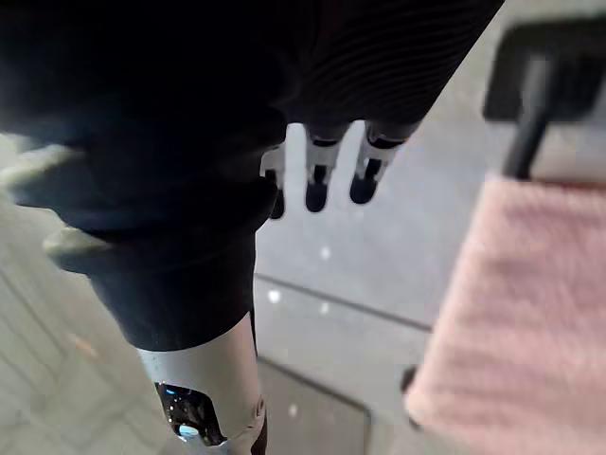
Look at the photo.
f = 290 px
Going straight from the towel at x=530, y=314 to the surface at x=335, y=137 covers 20.6 cm.
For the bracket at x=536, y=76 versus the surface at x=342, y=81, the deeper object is the bracket at x=536, y=76.
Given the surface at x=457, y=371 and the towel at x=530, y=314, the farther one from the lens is the surface at x=457, y=371.
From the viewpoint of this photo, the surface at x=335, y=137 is 11.9 cm away.
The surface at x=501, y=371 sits 24.4 cm from the camera.
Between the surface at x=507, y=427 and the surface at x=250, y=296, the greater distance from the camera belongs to the surface at x=507, y=427.
